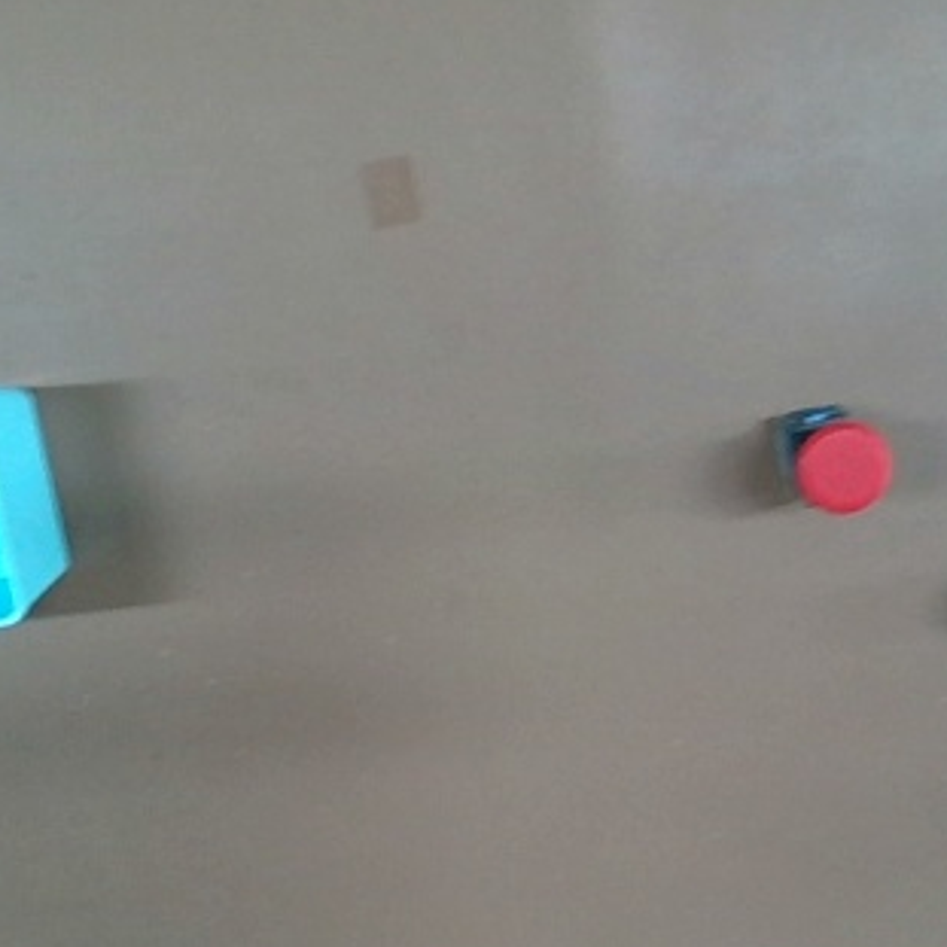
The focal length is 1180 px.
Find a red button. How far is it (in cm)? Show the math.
Position in the image: (844, 464)
Endpoints: (796, 467), (890, 467)
Span in the image = 890 - 796 = 94 px
Actual span ≈ 3.8 cm
Depth = focal length · actual span / span in the image = 1180 · 3.8 / 94 = 47.7 cm
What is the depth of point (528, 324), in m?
0.553
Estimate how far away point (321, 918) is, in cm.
62.7
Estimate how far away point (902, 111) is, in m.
0.525
